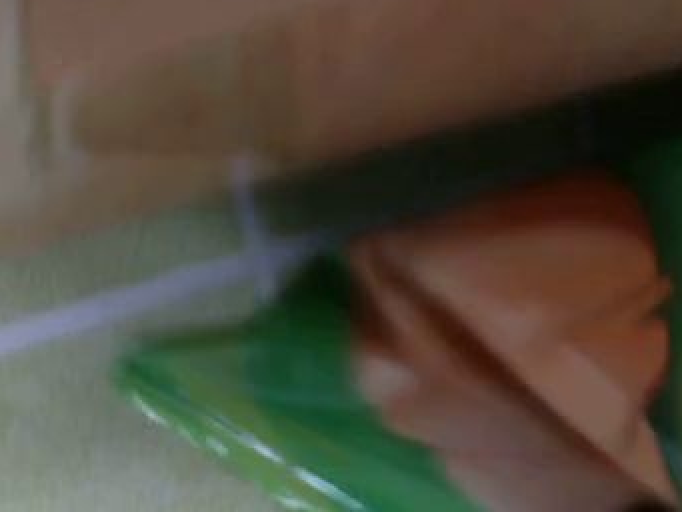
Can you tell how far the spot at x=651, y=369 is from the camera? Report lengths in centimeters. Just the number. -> 10.1
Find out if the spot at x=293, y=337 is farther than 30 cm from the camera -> no
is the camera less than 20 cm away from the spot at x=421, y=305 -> yes
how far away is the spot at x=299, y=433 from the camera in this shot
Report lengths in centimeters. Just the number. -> 10.4
